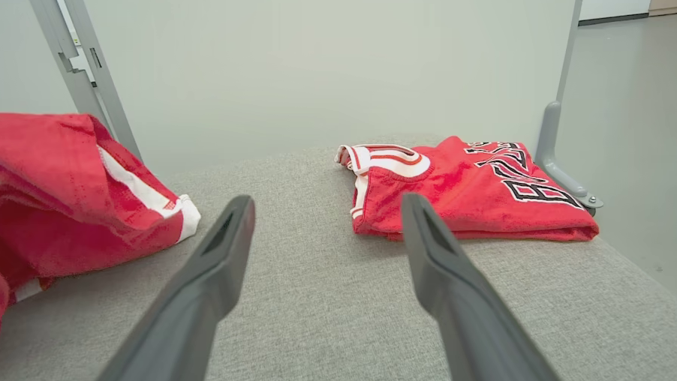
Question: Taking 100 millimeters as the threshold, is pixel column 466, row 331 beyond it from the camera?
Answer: no

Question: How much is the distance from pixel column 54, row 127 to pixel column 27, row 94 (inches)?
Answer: 21.4 inches

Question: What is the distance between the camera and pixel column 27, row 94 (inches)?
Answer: 24.0 inches

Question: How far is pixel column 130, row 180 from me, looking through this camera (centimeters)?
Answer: 26.9 centimeters

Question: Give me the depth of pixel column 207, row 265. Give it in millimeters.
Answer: 78 millimeters

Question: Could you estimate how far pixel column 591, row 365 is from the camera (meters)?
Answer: 0.222 meters

